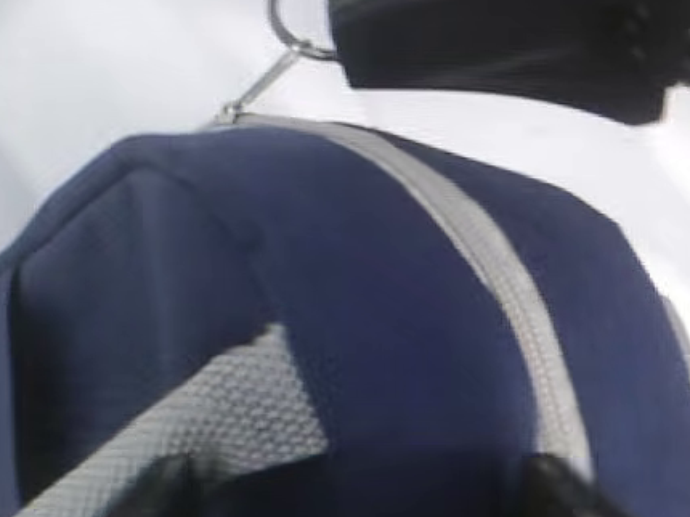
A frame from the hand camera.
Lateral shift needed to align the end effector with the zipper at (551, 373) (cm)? right 3.0 cm
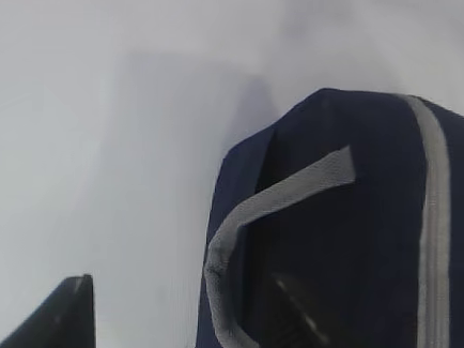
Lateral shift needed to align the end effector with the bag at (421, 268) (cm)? right 12.8 cm
